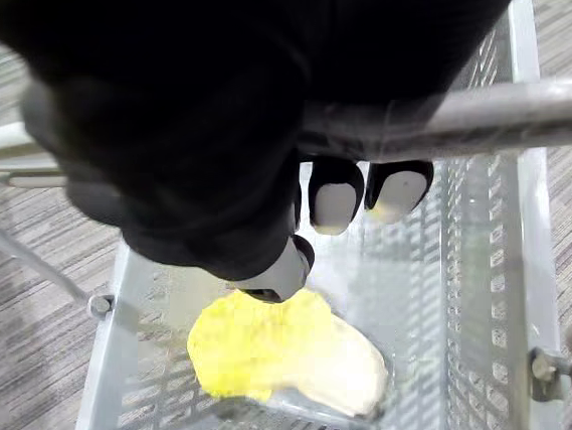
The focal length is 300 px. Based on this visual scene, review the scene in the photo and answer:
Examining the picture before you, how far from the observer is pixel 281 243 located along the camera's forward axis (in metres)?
0.081

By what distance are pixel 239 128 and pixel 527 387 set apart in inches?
6.15

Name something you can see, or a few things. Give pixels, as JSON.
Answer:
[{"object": "grey wire basket", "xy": [524, 273]}, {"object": "yellow leafy cabbage", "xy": [283, 357]}]

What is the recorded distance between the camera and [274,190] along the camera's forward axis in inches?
2.77

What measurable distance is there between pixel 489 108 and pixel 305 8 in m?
0.042

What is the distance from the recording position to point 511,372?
0.140 m

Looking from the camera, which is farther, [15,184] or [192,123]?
[15,184]

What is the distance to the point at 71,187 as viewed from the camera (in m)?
0.063

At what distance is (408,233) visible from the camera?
1.144 feet

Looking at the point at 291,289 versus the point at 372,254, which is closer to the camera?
the point at 291,289

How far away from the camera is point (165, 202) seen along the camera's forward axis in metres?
0.062

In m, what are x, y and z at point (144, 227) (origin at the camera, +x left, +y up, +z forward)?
(0.032, -0.003, 0.068)

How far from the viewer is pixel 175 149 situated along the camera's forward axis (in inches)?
2.09

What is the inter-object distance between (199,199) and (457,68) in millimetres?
59

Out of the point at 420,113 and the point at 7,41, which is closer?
the point at 7,41

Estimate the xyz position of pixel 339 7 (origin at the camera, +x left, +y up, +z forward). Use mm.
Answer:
(-9, 35, 53)

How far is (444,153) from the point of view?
0.072 metres

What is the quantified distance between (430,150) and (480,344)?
0.586 feet
